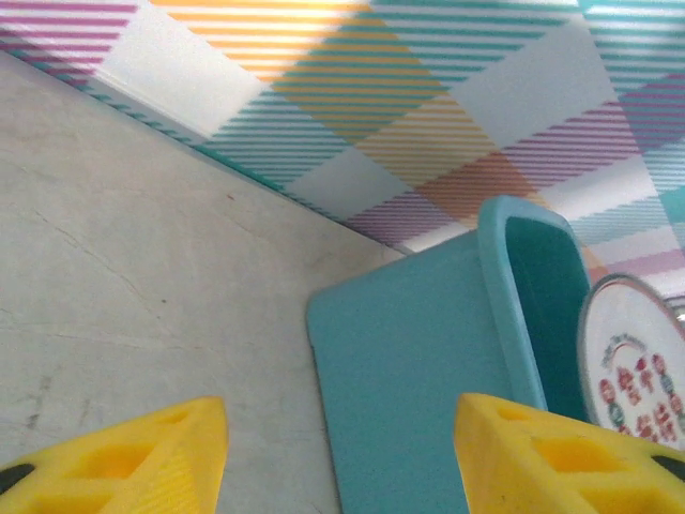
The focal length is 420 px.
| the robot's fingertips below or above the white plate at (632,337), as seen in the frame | below |
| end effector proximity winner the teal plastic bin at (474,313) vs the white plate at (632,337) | the teal plastic bin |
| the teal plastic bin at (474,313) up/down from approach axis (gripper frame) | 6.4 cm down |
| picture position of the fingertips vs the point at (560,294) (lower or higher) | lower |
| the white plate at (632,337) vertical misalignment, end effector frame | 11.7 cm down |
